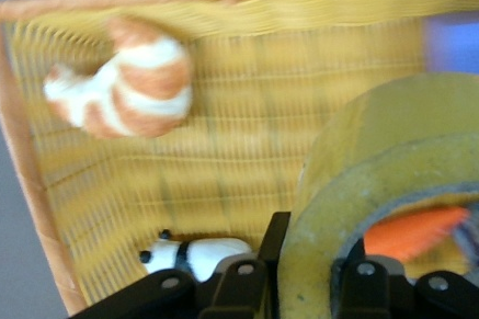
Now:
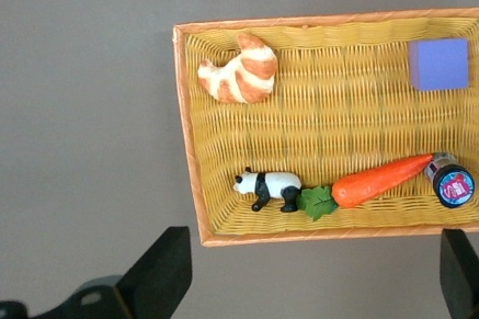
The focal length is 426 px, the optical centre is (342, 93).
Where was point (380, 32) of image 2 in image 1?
[378, 3]
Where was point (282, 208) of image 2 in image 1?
hidden
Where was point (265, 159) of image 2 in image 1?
[194, 216]
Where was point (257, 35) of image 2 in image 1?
[145, 18]
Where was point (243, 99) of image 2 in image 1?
[133, 133]
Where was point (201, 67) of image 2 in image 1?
[48, 80]
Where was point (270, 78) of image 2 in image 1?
[177, 94]
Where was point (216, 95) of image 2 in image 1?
[84, 128]
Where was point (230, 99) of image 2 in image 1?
[109, 133]
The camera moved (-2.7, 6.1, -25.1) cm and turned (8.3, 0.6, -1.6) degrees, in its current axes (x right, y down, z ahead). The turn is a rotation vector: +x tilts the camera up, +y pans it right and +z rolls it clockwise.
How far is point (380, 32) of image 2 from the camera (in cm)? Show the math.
Match in image 1: (378, 3)
Lens distortion: small
With the camera's turn undone = (378, 3) rotated by (-8.3, -0.6, 1.6) degrees = (374, 67)
Shift in y = 67 − 32 = 35 px
Pixels from centre = 67 − 93 = -26 px
Depth = (focal length × move down − pixels from centre × move ahead) / shift = (426 × 6.1 − (-26) × (-25.1)) / 35 = (2598.6 − 652.6) / 35 = 1946 / 35 = 55.6 cm
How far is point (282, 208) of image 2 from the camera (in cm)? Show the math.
Match in image 1: hidden, so can't triangulate
Depth by eye ≈ 57.1 cm
